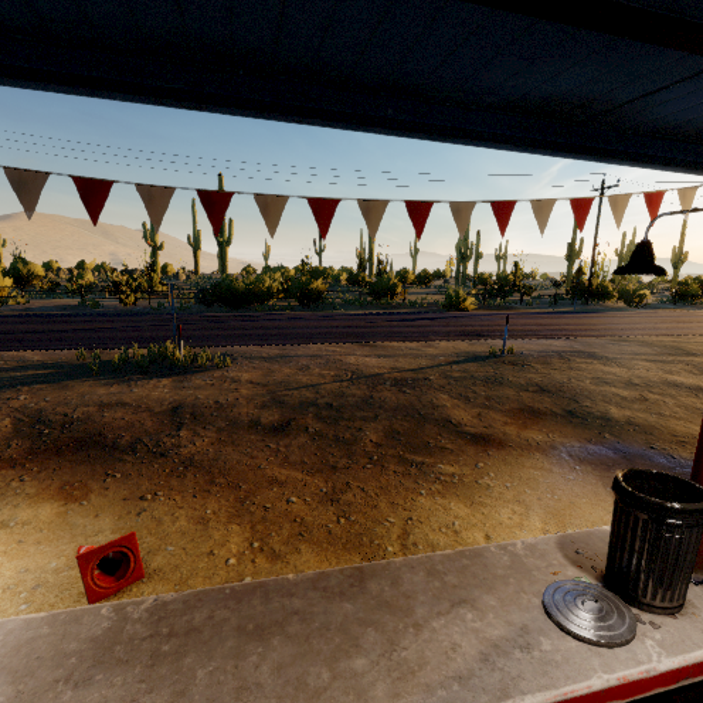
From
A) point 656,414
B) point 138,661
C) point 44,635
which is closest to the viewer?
point 138,661

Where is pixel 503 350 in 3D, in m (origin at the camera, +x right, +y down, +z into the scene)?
(4.29, 0.01, 12.43)

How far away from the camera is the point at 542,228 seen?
5.15 m

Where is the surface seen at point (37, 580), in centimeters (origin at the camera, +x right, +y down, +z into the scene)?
(-256, 190, 383)

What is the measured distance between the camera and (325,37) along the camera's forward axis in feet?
11.6

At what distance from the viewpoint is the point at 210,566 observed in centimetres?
398

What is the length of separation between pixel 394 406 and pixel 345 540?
3.89 meters

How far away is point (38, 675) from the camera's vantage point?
8.99 feet

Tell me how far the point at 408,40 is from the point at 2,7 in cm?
286

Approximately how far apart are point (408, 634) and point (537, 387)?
740cm

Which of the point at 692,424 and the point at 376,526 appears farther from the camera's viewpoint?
the point at 692,424

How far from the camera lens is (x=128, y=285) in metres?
28.9

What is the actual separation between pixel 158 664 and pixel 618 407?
836cm

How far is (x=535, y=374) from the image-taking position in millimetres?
10412

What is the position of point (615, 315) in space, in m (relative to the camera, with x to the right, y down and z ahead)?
(13.94, -1.84, 23.03)

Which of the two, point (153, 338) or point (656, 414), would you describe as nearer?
point (656, 414)

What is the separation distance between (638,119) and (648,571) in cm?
453

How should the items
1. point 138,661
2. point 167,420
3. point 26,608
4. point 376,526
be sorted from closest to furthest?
point 138,661, point 26,608, point 376,526, point 167,420

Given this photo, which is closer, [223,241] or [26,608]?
[26,608]

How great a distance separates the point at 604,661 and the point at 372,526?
7.65ft

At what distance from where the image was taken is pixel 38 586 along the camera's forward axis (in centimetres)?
376

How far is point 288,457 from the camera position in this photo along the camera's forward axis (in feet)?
20.3

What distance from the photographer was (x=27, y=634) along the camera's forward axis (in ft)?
10.0
